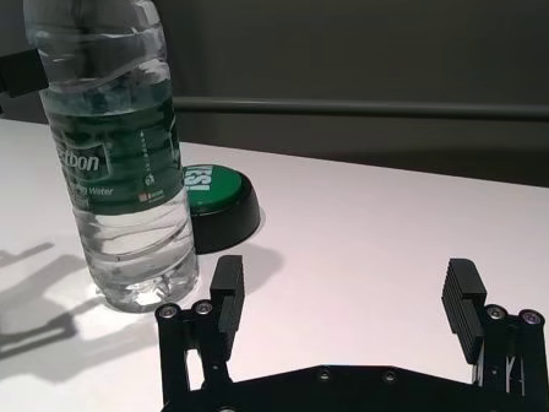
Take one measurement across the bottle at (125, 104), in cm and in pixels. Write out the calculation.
Physical size: about 6.0 cm
Endpoints: (48, 122), (172, 94)
Apparent size = sqrt((172 - 48)^2 + (122 - 94)^2) = 127 px
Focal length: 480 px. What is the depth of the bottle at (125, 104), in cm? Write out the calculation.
Distance from the camera = focal length * physical size / apparent size = 480 * 6.0 / 127 = 22.7 cm
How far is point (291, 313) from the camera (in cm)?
29.0
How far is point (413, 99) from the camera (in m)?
0.903
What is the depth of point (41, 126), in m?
0.545
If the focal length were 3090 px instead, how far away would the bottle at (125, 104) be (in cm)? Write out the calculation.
Distance from the camera = focal length * physical size / apparent size = 3090 * 6.0 / 127 = 146.0 cm
